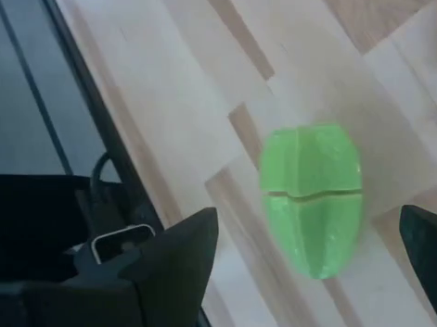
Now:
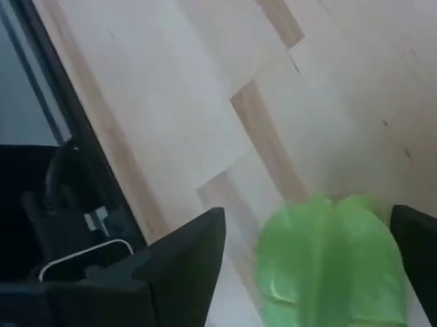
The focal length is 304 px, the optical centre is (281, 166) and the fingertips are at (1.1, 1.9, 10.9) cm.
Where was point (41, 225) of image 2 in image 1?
[88, 213]
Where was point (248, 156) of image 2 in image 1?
[241, 157]
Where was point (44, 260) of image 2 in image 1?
[92, 236]
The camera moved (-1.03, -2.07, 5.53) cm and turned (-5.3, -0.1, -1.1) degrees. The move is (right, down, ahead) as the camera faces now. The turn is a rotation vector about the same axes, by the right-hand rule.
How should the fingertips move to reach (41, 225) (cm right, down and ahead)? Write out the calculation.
In image 1: (88, 213)
Lens distortion: small
Corrected for the turn = (88, 213) rotated by (5.3, 0.1, 1.1) degrees = (90, 181)
Disparity in x = 90 - 41 = 49 px
Pixels from centre = 90 - 281 = -191 px
Depth = (focal length * move right - pixels from centre * move ahead) / disparity = (304 * (-1.03) - (-191) * 5.53) / 49 = (-313.12 - (-1056.23)) / 49 = 743.11 / 49 = 15.2 cm
Right of the camera: about -12.2 cm
Down from the camera: about 3.0 cm
Offset = (right, down, depth) - fingertips = (-12.2, 3.0, 15.2) - (1.1, 1.9, 10.9) = (-13.3, 1.1, 4.3) cm
Between the fingers? no
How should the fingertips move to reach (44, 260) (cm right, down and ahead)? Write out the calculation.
In image 1: (92, 236)
Lens distortion: small
Corrected for the turn = (92, 236) rotated by (5.3, 0.1, 1.1) degrees = (95, 203)
Disparity in y = 203 - 260 = -57 px
Pixels from centre = 203 - 166 = 37 px
Depth = (focal length * move down - pixels from centre * move ahead) / disparity = (304 * (-2.07) - 37 * 5.53) / (-57) = (-629.28 - 204.61) / (-57) = -833.89 / (-57) = 14.6 cm
Right of the camera = (x - centre x) * depth / focal length = (44 - 281) * 14.6 / 304 = -11.4 cm
Down from the camera = (y - centre y) * depth / focal length = (260 - 166) * 14.6 / 304 = 4.5 cm
Offset = (right, down, depth) - fingertips = (-11.4, 4.5, 14.6) - (1.1, 1.9, 10.9) = (-12.5, 2.6, 3.7) cm
Between the fingers? no
